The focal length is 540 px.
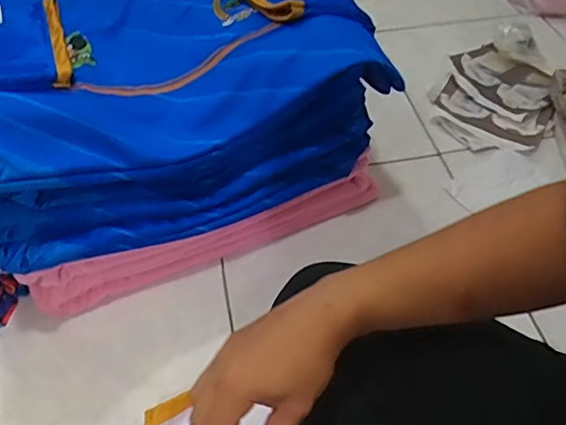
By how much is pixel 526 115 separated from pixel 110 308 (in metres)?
0.82

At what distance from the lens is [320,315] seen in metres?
0.40

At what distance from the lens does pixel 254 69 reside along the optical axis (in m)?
0.70

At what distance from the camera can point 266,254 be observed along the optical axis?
782 millimetres

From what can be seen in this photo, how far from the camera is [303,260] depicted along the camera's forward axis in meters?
0.77

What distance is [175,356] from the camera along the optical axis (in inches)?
27.53

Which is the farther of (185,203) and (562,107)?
(562,107)

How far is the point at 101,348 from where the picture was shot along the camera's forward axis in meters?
0.70

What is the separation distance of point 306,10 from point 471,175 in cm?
42.0

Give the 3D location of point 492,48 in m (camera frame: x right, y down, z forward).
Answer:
(0.457, -0.357, 1.191)

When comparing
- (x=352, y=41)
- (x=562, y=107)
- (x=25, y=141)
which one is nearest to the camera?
(x=25, y=141)

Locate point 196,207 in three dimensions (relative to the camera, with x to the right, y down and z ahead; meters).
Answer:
(-0.114, -0.007, 0.718)

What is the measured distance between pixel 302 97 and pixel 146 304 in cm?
34.8

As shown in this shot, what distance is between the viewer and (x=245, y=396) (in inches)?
15.57

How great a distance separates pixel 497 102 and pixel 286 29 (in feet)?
1.79

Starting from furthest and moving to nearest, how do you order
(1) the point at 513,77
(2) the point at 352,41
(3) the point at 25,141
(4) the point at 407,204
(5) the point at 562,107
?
1. (1) the point at 513,77
2. (5) the point at 562,107
3. (4) the point at 407,204
4. (2) the point at 352,41
5. (3) the point at 25,141

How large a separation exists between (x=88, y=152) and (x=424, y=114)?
0.63m

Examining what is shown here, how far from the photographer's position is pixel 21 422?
25.42 inches

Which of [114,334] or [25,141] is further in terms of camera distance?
[114,334]

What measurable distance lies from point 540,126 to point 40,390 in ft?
3.04

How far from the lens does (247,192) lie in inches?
29.12

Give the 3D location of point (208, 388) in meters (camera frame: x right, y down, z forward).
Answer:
(-0.056, 0.132, 0.406)

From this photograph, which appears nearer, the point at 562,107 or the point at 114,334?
the point at 114,334
